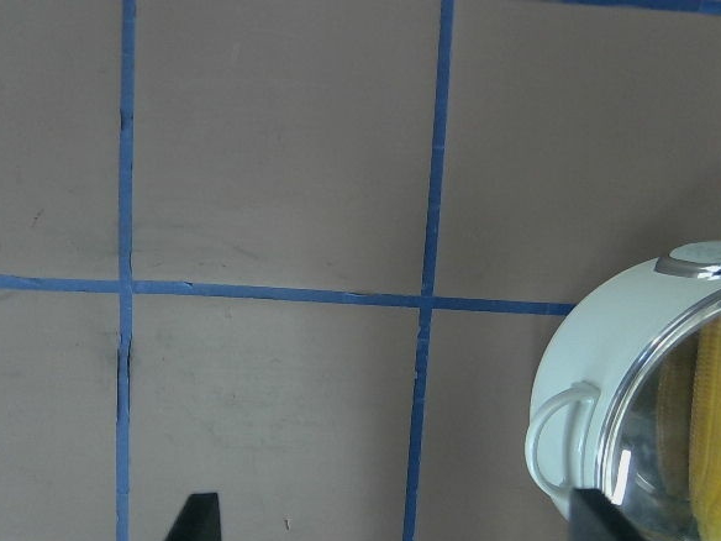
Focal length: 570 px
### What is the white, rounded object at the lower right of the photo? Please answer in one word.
Pot

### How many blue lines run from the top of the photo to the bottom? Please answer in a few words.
Two blue lines

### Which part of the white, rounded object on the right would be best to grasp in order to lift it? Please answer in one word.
Handle

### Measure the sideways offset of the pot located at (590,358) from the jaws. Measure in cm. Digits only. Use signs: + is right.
+14.5

